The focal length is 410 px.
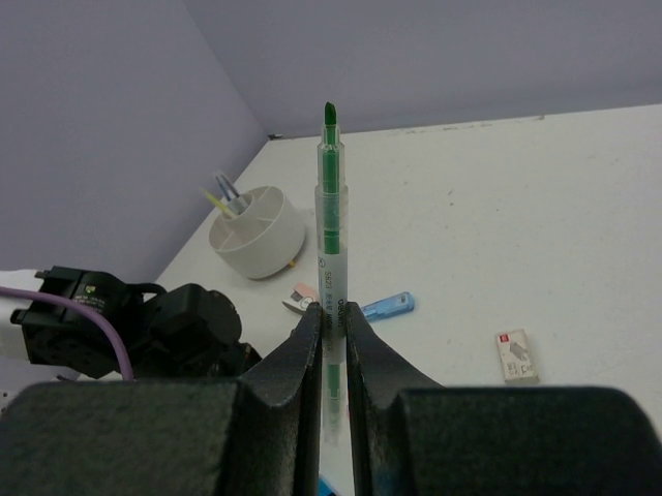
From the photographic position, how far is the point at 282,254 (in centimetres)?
65.4

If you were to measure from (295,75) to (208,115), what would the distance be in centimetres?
23.2

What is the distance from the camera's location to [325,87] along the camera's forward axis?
876mm

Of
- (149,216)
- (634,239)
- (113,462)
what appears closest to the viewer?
(113,462)

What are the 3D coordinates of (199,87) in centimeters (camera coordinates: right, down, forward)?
(-32.2, -38.5, 93.0)

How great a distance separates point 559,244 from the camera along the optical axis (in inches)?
19.48

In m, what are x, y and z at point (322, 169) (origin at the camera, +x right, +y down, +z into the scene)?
(-0.005, -0.024, 0.116)

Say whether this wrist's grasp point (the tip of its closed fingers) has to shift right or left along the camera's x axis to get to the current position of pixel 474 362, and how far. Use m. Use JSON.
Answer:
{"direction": "right", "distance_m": 0.150}

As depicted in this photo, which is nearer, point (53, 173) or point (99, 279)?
point (99, 279)

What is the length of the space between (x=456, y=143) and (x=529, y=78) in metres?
0.151

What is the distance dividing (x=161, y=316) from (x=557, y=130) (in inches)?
24.02

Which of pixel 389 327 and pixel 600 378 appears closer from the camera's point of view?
pixel 600 378

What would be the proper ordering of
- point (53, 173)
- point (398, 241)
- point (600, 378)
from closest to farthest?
1. point (600, 378)
2. point (398, 241)
3. point (53, 173)

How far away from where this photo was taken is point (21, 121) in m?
0.681

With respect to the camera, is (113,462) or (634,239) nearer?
(113,462)

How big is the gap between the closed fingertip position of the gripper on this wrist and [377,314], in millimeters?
393

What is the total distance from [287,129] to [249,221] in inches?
19.09

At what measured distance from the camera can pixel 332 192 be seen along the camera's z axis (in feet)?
0.391

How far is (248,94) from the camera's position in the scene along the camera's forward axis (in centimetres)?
100.5

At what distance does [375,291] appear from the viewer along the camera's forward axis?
572 millimetres

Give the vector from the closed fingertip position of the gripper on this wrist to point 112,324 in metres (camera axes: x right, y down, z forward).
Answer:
(-0.190, 0.042, 0.191)

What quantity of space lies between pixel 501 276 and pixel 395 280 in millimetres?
140

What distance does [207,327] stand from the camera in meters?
0.365

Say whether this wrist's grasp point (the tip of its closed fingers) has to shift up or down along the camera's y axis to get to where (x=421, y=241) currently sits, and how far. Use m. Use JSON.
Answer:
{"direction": "up", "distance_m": 0.037}

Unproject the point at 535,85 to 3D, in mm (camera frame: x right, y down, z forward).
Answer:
(324, -280, 666)

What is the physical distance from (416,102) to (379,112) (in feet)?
0.301

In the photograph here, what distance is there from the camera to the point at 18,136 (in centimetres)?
67.9
